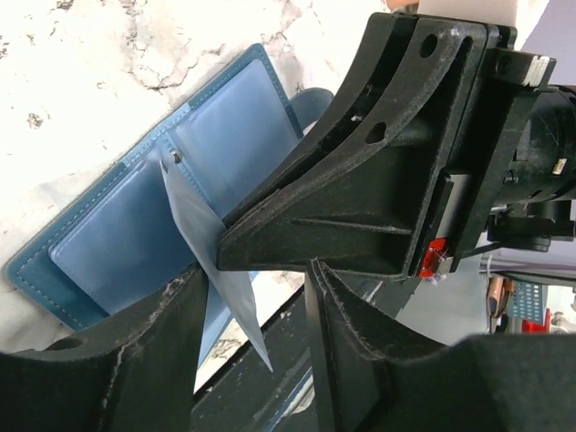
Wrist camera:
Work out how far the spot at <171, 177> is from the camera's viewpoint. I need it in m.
0.165 metres.
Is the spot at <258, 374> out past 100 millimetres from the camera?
yes
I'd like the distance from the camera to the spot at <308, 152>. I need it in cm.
The depth is 16.8 centimetres.
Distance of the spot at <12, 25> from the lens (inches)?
About 4.9 inches.
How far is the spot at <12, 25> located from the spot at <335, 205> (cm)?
~12.7 centimetres
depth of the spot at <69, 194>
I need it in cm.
That's 14.4 centimetres.
